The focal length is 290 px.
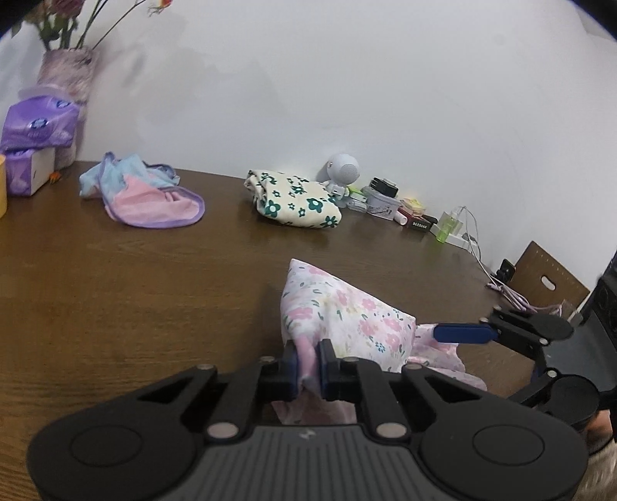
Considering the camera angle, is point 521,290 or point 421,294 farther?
point 521,290

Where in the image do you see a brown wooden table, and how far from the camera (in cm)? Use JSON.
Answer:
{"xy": [115, 292], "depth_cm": 21.8}

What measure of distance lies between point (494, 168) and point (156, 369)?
127.4cm

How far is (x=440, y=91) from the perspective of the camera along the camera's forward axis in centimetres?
66.3

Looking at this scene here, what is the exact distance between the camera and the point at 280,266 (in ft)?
1.180

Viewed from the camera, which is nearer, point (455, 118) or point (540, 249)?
point (455, 118)

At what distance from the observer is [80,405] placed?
128 mm

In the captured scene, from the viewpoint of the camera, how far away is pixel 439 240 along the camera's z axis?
83.5cm

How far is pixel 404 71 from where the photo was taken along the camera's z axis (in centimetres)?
59.4

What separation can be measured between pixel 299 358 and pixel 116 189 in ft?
1.231

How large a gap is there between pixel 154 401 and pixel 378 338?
17.1 cm

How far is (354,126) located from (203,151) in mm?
384

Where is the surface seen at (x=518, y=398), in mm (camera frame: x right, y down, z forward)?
(126, 72, 127)

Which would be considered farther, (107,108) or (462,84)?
(462,84)

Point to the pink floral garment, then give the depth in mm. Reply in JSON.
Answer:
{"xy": [347, 320], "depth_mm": 200}

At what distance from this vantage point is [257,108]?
0.553 meters

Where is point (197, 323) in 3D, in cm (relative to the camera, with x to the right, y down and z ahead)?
(-9.5, 3.8, 23.2)

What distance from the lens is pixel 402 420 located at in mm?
63

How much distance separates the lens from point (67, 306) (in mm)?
179
